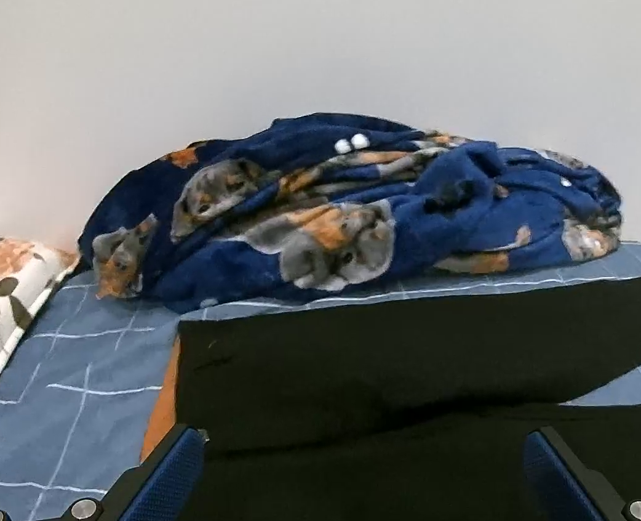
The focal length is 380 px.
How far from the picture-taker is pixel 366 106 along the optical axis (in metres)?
0.57

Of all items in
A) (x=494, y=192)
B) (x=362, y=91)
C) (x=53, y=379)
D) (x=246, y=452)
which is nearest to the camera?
(x=246, y=452)

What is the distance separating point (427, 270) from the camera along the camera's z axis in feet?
1.58

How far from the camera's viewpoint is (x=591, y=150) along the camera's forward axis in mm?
609

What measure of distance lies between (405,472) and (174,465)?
0.685 ft

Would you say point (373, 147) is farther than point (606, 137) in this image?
No

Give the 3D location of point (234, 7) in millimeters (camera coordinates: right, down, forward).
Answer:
(-142, -398, 488)

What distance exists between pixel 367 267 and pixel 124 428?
33.0 cm

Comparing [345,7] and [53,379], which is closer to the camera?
[53,379]

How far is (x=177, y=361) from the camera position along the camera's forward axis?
1.197 feet

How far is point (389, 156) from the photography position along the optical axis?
516mm

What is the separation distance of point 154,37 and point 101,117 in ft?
0.52

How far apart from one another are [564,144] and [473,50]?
0.26 meters

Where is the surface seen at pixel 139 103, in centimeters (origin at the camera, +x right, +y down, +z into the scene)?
(-29.9, -26.5, 53.9)

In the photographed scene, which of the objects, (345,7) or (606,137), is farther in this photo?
(606,137)

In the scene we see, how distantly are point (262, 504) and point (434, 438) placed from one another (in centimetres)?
14.1

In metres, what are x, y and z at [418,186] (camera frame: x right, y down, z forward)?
(0.131, -0.103, 0.499)

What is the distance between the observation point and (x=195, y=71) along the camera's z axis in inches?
20.81

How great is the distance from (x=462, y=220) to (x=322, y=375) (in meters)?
0.27

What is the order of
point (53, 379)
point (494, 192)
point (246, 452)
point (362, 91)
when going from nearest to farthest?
point (246, 452), point (53, 379), point (494, 192), point (362, 91)

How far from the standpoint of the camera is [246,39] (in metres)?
0.51

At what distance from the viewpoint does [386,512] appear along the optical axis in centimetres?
21.1

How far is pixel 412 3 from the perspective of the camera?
1.637ft
